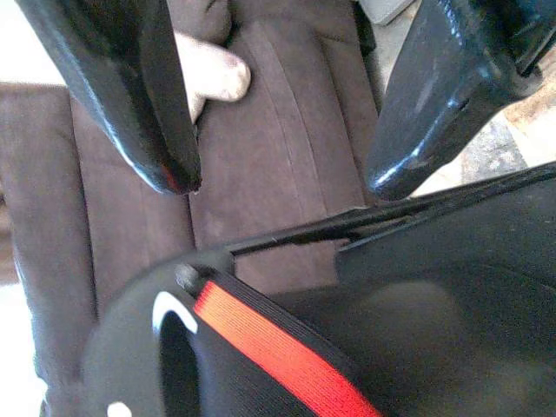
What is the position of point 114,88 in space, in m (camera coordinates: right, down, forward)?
(-0.029, -0.022, 0.060)

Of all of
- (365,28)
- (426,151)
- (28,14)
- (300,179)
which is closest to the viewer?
(28,14)

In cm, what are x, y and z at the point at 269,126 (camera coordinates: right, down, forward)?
(-1.6, -17.0, 67.4)

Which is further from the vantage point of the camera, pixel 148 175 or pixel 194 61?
pixel 194 61

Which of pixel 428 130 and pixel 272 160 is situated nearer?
pixel 428 130

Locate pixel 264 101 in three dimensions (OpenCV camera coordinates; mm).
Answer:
(-26, -219, 673)

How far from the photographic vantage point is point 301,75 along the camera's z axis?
2.258 ft

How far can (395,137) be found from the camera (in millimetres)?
81

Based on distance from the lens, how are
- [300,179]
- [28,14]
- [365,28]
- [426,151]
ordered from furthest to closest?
1. [365,28]
2. [300,179]
3. [426,151]
4. [28,14]

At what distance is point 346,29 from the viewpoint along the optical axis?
816 mm

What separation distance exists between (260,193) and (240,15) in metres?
0.35

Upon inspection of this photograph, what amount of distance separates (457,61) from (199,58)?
2.320 ft

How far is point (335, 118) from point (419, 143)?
64.5 cm

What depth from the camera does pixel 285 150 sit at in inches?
25.65

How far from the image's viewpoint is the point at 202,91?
0.70 metres

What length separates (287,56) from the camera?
0.69 metres

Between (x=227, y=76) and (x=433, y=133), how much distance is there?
65.6cm

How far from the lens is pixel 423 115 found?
69mm

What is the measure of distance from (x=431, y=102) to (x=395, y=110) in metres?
0.01

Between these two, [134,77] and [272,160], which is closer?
[134,77]

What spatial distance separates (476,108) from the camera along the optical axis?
0.06 m

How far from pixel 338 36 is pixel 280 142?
355mm

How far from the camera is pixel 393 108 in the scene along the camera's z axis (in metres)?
0.08
